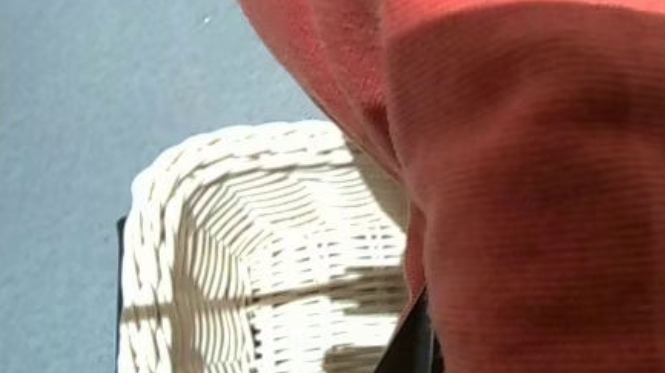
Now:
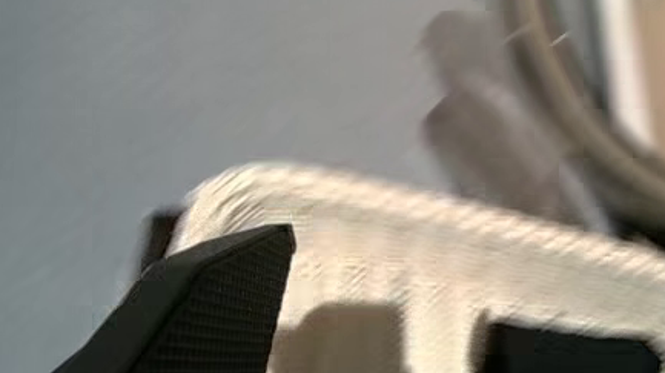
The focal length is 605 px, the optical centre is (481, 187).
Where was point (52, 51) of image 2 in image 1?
[27, 75]
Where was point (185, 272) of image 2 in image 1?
on the gripper
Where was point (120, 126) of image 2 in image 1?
[116, 137]
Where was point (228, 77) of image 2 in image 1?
[213, 56]
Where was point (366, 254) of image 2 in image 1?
[374, 219]
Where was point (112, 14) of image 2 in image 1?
[77, 20]
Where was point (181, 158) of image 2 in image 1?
hidden
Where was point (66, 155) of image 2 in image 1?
[71, 181]
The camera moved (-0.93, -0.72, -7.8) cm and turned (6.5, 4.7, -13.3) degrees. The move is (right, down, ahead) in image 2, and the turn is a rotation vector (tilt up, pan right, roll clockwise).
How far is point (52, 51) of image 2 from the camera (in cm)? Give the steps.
In image 1: (27, 75)
Lens distortion: too large to triangulate
Depth: about 71.9 cm
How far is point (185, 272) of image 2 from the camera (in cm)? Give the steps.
In image 1: it moves with the camera, so can't triangulate
Depth: about 8.1 cm
